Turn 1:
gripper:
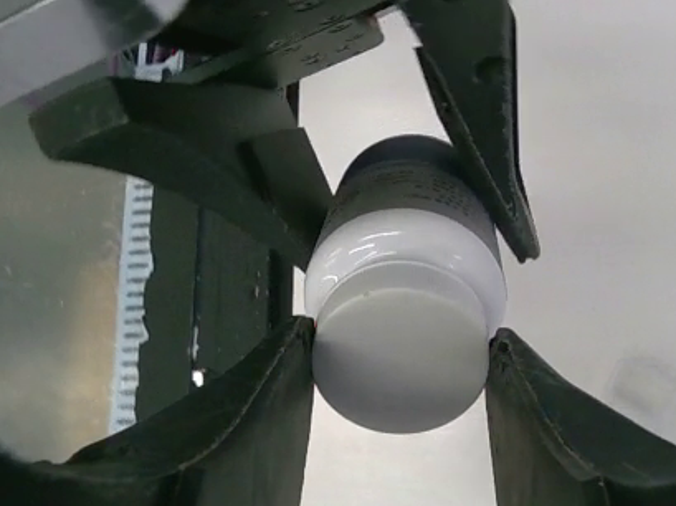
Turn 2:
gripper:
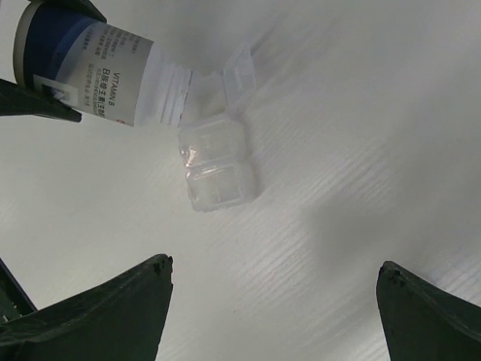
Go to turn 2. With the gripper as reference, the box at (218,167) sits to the left.
